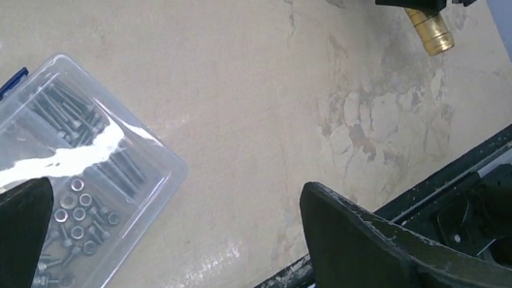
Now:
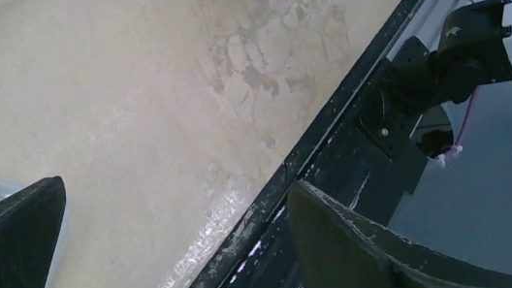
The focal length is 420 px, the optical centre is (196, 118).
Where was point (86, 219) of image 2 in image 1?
[181, 193]
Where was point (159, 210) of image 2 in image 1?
[241, 214]
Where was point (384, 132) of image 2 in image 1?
[456, 238]
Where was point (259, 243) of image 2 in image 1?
[313, 286]
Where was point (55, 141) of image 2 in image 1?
[182, 114]
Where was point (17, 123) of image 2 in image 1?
[159, 85]
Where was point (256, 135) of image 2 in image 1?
[342, 188]
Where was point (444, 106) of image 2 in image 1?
out of view
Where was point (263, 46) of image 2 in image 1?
[374, 112]
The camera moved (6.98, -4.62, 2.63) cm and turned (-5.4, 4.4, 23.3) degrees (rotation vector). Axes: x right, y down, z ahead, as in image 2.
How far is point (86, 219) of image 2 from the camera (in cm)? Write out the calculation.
Match in image 1: (181, 193)
Lens distortion: small
With the camera's turn undone = (181, 193) rotated by (5.4, -4.4, -23.3) degrees = (173, 160)
Parallax in x = 173 - 86 = 87 px
Pixels from centre = 173 - 196 = -23 px
Depth = (focal length * move right - pixels from centre * move ahead) / parallax = (420 * 6.98 - (-23) * 2.63) / 87 = (2931.6 - (-60.49)) / 87 = 2992.09 / 87 = 34.4 cm
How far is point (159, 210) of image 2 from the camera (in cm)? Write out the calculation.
Match in image 1: (241, 214)
Lens distortion: small
With the camera's turn undone = (241, 214) rotated by (5.4, -4.4, -23.3) degrees = (235, 155)
Parallax in x = 235 - 159 = 76 px
Pixels from centre = 235 - 196 = 39 px
Depth = (focal length * move right - pixels from centre * move ahead) / parallax = (420 * 6.98 - 39 * 2.63) / 76 = (2931.6 - 102.57) / 76 = 2829.03 / 76 = 37.2 cm
